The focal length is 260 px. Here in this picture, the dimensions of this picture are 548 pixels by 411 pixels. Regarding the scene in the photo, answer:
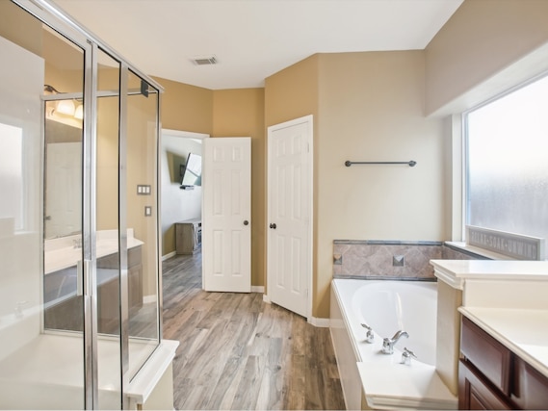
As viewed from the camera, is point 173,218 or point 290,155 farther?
point 173,218

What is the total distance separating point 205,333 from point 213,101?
9.41ft

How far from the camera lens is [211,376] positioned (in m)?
1.82

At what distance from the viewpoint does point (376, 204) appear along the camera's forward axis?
2549mm

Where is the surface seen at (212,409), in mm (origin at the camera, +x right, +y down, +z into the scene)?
(-371, 1224, 1546)

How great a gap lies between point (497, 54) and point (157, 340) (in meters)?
2.68

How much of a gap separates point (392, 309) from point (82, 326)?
7.33 feet

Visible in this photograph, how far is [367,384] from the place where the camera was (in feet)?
3.68

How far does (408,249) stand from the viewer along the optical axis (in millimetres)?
2516

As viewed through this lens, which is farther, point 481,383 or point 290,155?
point 290,155

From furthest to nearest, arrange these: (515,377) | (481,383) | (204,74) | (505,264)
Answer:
(204,74) > (505,264) > (481,383) > (515,377)

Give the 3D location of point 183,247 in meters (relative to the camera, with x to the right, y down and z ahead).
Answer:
(-1.92, 0.89, 5.44)

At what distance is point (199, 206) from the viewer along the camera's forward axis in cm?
688

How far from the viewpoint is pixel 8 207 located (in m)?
1.23

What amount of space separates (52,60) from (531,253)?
2880 mm

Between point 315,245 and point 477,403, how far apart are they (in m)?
1.78

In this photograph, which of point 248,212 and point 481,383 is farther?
point 248,212

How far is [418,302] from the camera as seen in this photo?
2228 millimetres

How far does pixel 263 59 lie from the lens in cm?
271

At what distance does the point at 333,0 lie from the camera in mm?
1875

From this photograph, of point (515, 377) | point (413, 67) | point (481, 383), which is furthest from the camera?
point (413, 67)

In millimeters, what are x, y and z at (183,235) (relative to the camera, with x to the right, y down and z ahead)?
(-1920, 630, 5447)

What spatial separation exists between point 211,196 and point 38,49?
2301mm
